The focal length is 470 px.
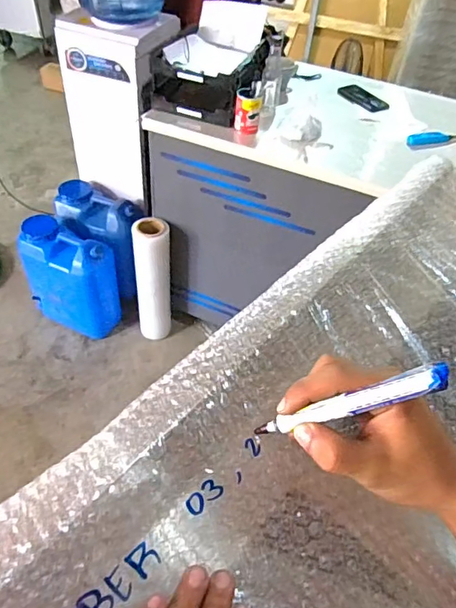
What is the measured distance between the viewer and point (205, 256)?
5.198ft

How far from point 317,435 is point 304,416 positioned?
0.053 ft

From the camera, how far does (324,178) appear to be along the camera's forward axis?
1201 millimetres

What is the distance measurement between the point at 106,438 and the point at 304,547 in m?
0.152

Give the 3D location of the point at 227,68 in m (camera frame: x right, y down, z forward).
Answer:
(-0.002, -0.632, 1.247)

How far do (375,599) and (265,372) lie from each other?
0.545 ft

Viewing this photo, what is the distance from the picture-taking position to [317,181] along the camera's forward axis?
3.965 ft

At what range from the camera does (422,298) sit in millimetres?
458

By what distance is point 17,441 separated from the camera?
151.6 cm

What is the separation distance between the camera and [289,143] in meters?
1.260

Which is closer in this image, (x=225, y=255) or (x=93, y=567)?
(x=93, y=567)

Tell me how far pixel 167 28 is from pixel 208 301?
35.99 inches

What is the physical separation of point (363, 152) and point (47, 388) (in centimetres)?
126.3

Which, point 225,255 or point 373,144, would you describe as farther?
point 225,255

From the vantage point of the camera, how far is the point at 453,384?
42.2 cm

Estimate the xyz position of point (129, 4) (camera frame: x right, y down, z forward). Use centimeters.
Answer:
(-27.5, -84.1, 129.5)

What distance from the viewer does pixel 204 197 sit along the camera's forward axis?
1419 mm

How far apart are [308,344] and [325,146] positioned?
1.000 metres

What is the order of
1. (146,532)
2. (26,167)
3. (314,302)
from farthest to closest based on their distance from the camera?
(26,167), (314,302), (146,532)

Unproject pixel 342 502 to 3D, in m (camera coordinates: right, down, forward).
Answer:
(0.082, 0.141, 0.345)

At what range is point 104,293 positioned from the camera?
1.656m

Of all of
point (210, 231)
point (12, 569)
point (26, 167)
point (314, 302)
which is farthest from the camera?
point (26, 167)

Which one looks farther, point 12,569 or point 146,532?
point 146,532
